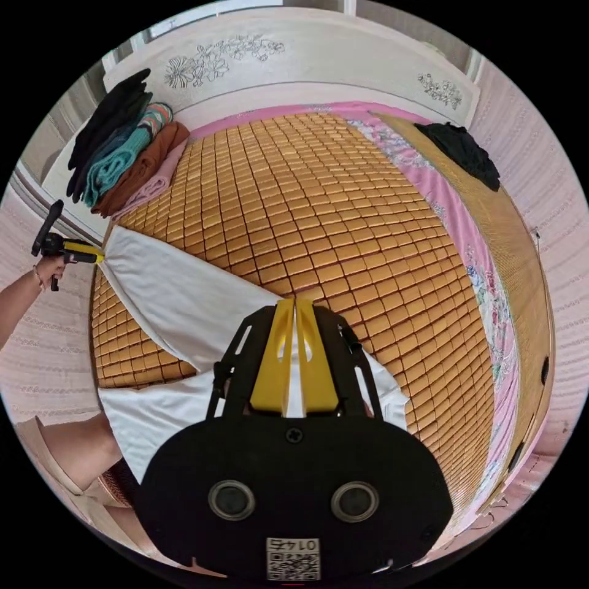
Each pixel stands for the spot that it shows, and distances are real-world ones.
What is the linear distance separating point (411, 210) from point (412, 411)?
34.8 centimetres

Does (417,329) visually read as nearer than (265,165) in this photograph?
Yes

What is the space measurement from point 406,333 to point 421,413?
128 mm

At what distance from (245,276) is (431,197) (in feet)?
1.428

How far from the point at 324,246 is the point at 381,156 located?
1.109ft

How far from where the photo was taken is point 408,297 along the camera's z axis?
219 millimetres

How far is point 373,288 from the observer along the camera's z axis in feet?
0.732

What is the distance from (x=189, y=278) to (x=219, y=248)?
6.4 centimetres

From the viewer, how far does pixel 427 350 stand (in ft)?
0.660

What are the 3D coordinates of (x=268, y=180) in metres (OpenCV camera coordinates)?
(-0.051, -0.227, 0.277)

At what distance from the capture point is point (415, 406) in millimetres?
182

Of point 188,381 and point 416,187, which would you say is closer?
point 188,381

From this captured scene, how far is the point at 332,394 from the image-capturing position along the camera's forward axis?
6.0 cm

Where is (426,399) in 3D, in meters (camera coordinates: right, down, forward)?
(0.192, 0.145, 0.183)

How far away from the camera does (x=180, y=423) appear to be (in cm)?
17.8

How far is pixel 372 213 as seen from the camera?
25.5cm

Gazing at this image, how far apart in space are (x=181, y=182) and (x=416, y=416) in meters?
0.635

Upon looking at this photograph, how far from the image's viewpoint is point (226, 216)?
0.841 ft

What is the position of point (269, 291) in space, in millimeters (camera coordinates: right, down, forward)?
(-34, -11, 219)

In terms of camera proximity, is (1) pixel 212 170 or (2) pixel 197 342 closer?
(2) pixel 197 342

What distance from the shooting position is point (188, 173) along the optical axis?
0.992 ft
